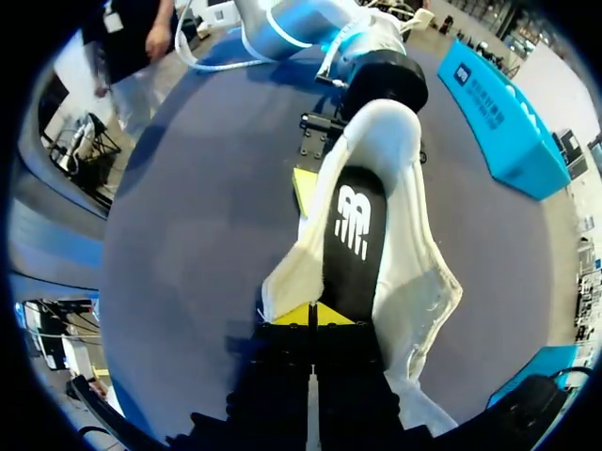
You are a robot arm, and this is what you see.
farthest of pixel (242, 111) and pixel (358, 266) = pixel (242, 111)
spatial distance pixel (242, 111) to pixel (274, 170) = 12 centimeters
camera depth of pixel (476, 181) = 24 centimeters
